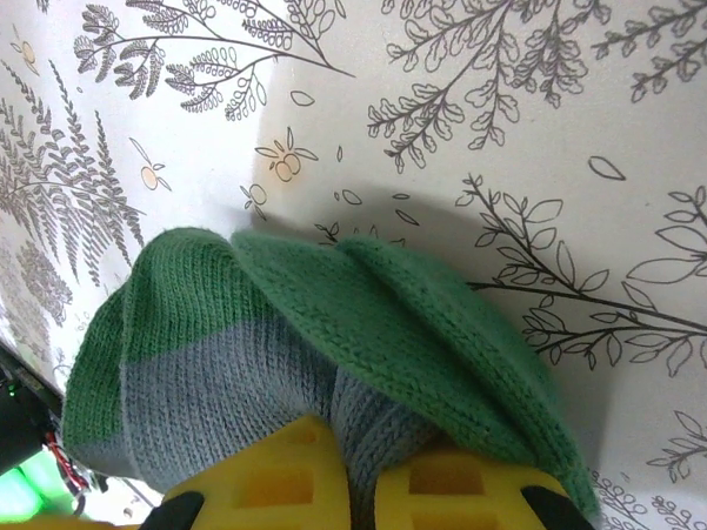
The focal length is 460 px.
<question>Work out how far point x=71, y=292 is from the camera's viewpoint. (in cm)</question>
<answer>24.3</answer>
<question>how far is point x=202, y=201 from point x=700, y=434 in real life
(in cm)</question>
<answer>12.8</answer>
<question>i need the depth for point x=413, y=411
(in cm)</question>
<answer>7.0</answer>
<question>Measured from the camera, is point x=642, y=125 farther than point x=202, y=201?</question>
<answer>no</answer>
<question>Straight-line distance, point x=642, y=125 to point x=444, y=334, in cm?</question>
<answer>4.2</answer>
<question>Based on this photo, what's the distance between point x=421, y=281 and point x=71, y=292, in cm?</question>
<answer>23.3</answer>
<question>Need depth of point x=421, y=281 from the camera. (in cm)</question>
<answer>7.6</answer>
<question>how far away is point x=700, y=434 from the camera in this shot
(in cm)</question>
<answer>7.6</answer>
